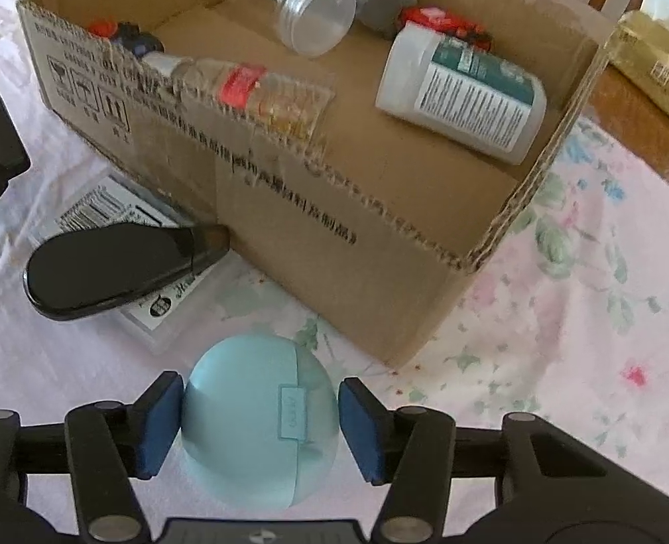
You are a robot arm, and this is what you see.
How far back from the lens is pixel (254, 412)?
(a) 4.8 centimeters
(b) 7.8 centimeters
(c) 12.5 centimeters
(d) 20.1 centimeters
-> (c) 12.5 centimeters
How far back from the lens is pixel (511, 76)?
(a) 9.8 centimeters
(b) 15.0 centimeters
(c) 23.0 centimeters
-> (c) 23.0 centimeters
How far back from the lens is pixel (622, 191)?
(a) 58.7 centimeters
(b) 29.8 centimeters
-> (b) 29.8 centimeters
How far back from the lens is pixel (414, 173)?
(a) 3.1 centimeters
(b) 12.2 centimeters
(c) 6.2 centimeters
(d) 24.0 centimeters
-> (d) 24.0 centimeters
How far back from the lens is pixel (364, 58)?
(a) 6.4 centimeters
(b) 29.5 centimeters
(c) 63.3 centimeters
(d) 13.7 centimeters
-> (b) 29.5 centimeters
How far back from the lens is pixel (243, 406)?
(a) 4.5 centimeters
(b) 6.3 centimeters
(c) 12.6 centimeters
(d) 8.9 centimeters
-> (c) 12.6 centimeters
